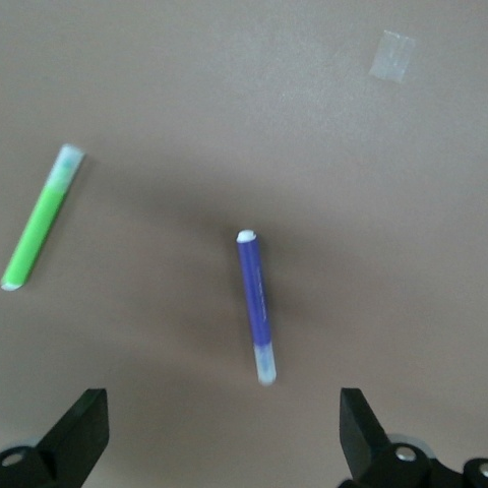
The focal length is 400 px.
gripper-closest of the green pen at 70,157 and the purple pen at 247,239: The purple pen.
